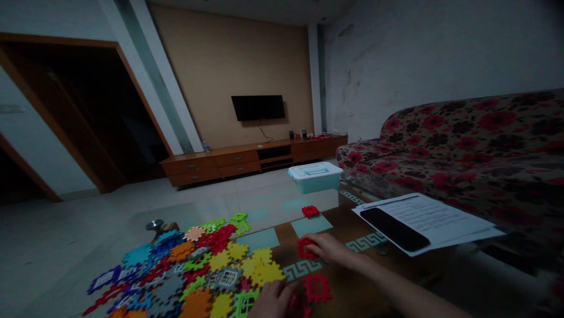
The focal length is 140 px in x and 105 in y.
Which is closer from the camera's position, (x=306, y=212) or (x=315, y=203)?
(x=306, y=212)

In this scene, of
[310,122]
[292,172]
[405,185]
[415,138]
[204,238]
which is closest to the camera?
[204,238]

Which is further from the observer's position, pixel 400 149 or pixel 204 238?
pixel 400 149

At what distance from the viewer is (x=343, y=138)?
2255 mm

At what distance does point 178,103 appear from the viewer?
171.7cm

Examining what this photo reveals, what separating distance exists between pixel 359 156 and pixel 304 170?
71.7cm

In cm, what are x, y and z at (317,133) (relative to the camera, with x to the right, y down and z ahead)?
(67.4, -64.9, 264.9)

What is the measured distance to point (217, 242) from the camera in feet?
1.470

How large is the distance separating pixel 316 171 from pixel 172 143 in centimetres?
207.1

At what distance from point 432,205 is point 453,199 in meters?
0.417

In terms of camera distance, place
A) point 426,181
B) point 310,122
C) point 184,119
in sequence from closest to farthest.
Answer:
point 426,181 < point 184,119 < point 310,122

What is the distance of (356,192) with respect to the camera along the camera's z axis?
2.515 ft

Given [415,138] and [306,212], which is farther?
[415,138]

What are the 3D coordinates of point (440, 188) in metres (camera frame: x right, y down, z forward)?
(0.885, 0.218, 0.759)

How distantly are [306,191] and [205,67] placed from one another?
7.323 feet

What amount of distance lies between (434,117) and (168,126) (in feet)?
9.166

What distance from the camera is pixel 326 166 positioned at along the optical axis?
74.8cm

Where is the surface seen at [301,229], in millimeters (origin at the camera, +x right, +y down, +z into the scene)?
(69, 317, 487)

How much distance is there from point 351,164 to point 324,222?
3.003ft

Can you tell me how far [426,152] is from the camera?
4.010 feet

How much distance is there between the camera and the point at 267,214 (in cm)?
66.0

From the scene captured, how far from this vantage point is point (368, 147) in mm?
1283

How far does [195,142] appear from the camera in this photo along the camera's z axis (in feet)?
6.713
